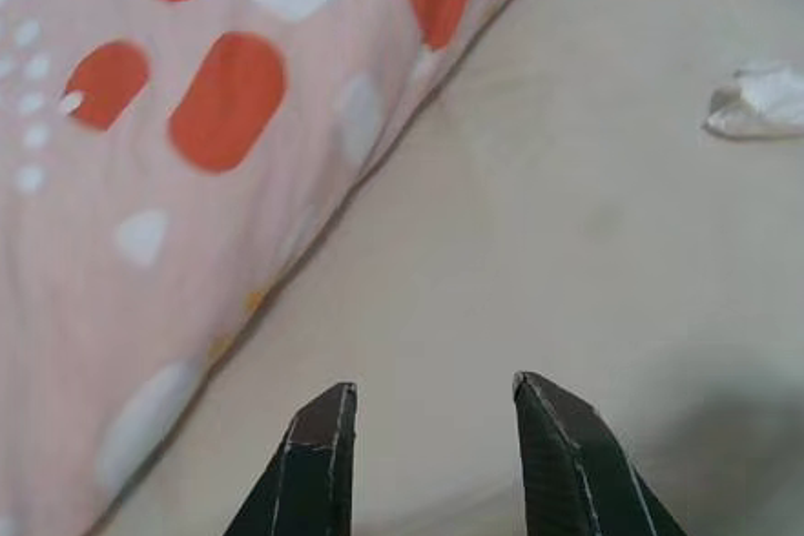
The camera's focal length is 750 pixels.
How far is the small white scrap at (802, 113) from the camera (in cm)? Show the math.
Real span ≈ 3.4 cm
Edges: (802, 75), (802, 135)
Span in pixels = 135 − 75 = 60 px
Distance = focal length × real span ÷ span in pixels = 750 × 3.4 ÷ 60 = 42.5 cm
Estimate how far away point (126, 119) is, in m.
0.346
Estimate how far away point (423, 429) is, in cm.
37.6
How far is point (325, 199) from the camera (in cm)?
38.3
